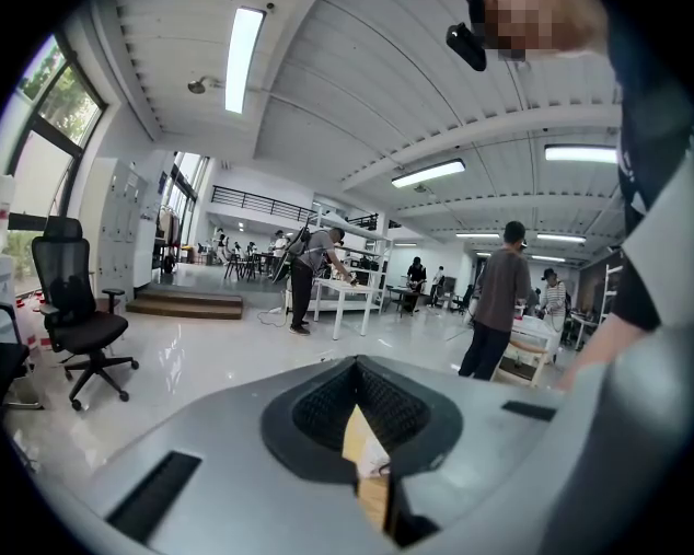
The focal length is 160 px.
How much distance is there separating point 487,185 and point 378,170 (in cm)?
202.8

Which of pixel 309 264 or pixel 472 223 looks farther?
pixel 472 223

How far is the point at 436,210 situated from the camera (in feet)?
11.579

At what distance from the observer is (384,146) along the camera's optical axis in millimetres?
2036

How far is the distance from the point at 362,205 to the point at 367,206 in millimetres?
116

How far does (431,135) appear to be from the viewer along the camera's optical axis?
5.178 feet

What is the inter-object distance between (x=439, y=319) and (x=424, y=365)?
2740 mm

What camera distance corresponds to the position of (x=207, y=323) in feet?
6.129

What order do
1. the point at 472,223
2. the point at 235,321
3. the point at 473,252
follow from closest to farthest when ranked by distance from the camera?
the point at 235,321, the point at 472,223, the point at 473,252

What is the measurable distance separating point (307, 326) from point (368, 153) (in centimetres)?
296.9

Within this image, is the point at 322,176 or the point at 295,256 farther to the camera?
the point at 322,176

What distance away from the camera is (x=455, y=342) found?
8.625 ft

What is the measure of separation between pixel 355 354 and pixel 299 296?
105.2 centimetres

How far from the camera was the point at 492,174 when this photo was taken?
185.9cm

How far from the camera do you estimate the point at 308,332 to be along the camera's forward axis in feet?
7.358

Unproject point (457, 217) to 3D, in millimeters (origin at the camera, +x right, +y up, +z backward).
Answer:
(2970, 1629, -3809)

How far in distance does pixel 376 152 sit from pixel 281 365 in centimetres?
317.2

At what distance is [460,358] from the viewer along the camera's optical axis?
2.019 meters

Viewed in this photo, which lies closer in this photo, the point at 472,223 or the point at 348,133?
the point at 348,133

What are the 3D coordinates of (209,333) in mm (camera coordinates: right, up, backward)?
(-1703, -696, -1660)

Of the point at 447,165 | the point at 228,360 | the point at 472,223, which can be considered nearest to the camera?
the point at 228,360

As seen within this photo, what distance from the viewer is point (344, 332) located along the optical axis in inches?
100.13

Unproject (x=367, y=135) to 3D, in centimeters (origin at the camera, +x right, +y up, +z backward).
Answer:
(27.4, 200.0, -187.3)
